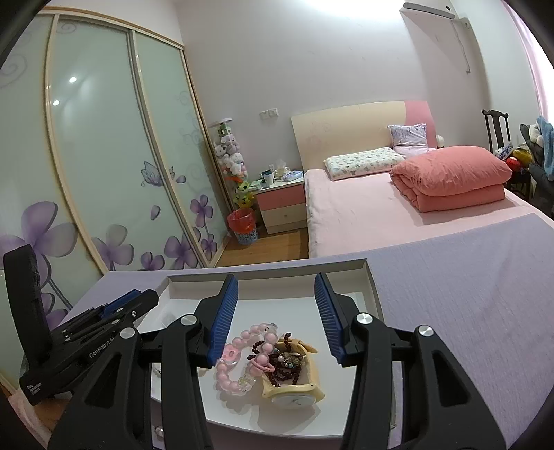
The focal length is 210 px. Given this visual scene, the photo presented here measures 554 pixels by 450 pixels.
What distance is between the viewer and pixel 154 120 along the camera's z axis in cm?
126.4

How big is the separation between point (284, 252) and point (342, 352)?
1.696m

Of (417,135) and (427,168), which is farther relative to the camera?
(417,135)

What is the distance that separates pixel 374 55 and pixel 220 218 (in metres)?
2.348

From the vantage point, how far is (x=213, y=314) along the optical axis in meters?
0.087

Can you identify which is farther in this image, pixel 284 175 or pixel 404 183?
pixel 284 175

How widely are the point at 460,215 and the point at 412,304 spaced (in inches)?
37.83

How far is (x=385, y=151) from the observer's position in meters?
1.645

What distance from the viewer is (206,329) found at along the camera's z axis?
7.7cm

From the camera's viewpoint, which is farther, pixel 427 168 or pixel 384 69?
pixel 384 69

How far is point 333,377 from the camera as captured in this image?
158mm

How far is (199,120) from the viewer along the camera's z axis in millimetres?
1933

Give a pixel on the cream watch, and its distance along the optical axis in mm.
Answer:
(294, 391), 123 mm

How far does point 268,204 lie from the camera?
1954 millimetres

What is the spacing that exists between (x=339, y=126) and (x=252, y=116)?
0.857 metres

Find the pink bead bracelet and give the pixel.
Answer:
(239,363)

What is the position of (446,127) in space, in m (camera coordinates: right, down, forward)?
(1.874, -1.070, 1.613)

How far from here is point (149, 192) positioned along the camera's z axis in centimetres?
122.7

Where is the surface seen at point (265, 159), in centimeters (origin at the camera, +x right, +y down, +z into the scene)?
(-11.9, -67.2, 211.4)

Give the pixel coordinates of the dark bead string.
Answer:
[280, 360]
